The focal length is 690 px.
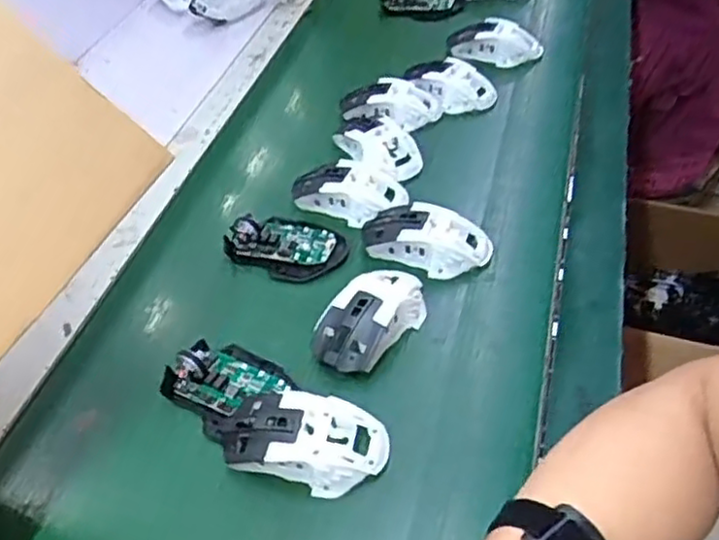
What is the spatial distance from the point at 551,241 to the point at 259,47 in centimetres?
50.0

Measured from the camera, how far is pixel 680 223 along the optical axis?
4.401ft

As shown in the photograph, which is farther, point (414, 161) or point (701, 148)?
point (701, 148)

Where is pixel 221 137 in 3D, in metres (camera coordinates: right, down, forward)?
(-0.149, -0.143, 0.746)

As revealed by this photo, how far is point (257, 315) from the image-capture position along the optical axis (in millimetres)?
612

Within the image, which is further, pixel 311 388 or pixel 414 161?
pixel 414 161

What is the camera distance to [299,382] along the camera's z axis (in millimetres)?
535

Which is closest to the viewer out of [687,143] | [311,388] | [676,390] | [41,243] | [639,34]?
[676,390]

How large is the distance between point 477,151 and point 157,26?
0.577 metres

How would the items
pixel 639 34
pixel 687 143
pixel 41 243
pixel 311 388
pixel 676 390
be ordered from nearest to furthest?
pixel 676 390, pixel 41 243, pixel 311 388, pixel 639 34, pixel 687 143

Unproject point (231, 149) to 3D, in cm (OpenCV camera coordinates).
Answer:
(-13.9, -13.1, 74.8)

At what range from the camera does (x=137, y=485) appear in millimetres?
629

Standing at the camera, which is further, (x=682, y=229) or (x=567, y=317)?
(x=682, y=229)

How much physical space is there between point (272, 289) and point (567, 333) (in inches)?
10.11

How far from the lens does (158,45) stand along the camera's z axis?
100.3 cm

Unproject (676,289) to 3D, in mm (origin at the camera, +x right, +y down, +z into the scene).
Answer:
(664, 42, 1437)

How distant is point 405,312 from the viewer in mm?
556

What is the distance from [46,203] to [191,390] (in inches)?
7.00

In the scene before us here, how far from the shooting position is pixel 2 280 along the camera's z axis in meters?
0.437

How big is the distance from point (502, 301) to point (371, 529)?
22.5cm

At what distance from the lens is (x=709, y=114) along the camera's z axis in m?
1.375

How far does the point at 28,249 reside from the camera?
1.442ft

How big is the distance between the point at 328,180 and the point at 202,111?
24.3 centimetres
